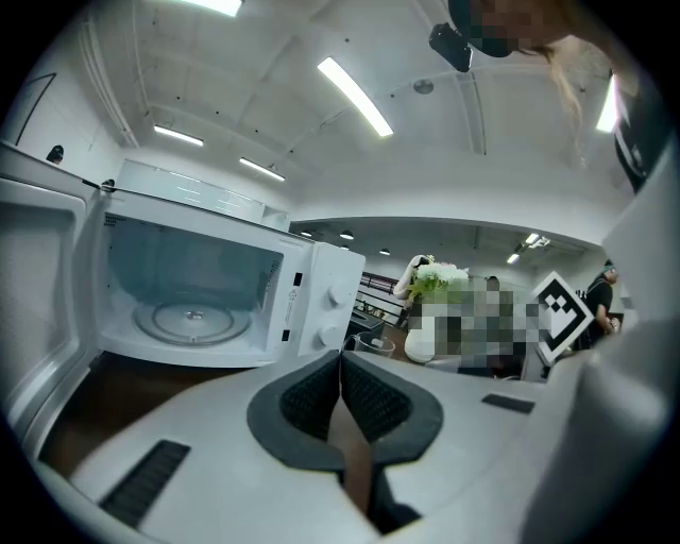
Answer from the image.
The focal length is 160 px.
- the open microwave at pixel x=191, y=298 observed depth: 1 ft.
- distance camera to the point at x=261, y=136: 10 ft.
- the point at x=394, y=214 or the point at x=350, y=323 farther away: The point at x=394, y=214.
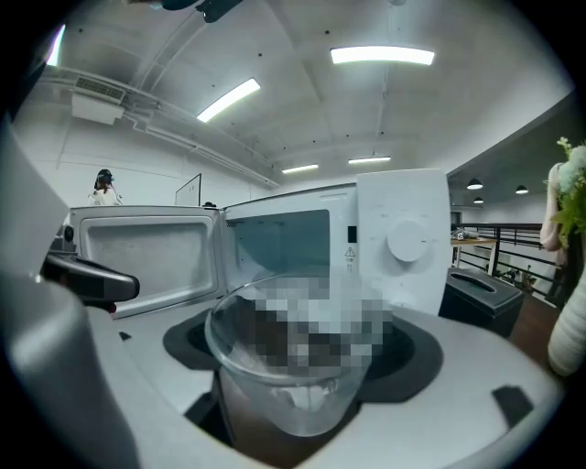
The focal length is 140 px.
- the point at x=342, y=118 observed depth: 10 ft.
- distance camera to the point at x=173, y=185: 8 ft.
- the point at x=370, y=279 or the point at x=310, y=147 farther away: The point at x=310, y=147.
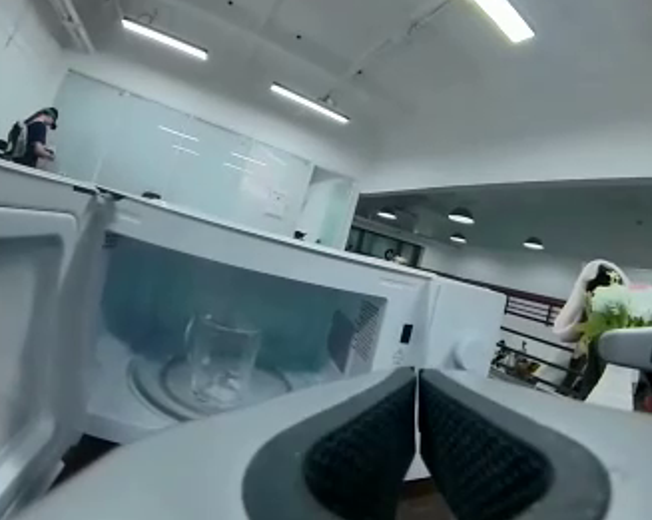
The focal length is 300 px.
- the point at x=371, y=238 observed depth: 20 ft.
- distance camera to the point at x=419, y=327: 1 ft.
- the point at x=601, y=90 or the point at x=206, y=88 farther away: The point at x=206, y=88.
